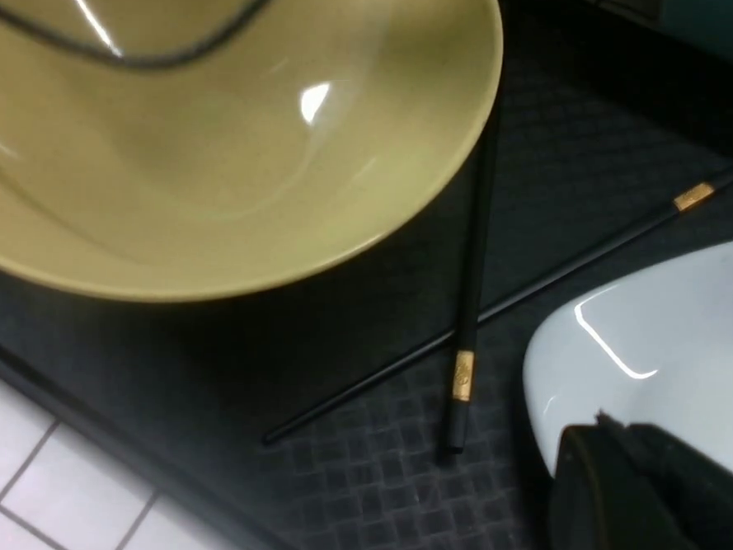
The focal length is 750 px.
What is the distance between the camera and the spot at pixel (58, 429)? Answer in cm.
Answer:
approx. 27.7 cm
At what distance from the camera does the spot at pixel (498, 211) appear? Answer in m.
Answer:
approx. 0.333 m
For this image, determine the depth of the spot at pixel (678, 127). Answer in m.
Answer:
approx. 0.360 m
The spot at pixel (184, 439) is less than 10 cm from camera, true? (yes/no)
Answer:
no
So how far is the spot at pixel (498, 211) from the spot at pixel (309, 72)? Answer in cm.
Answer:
approx. 10.6 cm
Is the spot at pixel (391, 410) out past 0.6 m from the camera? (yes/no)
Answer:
no
